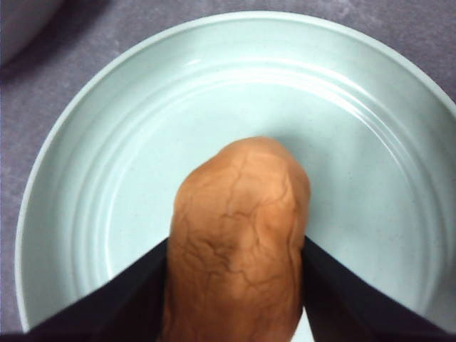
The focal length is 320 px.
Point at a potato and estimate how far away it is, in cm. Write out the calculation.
Position in the image: (236, 240)
Edge pixels: (169, 236), (302, 245)
Size in pixels = √((302 − 169)² + (245 − 236)²) = 133 px
Actual size ≈ 4.4 cm
Depth = focal length × actual size ÷ size in pixels = 320 × 4.4 ÷ 133 = 10.6 cm
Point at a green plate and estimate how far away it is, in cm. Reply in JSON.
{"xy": [368, 124], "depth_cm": 14.6}
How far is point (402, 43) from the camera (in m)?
0.156
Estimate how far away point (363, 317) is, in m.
0.073
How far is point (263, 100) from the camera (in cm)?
15.8
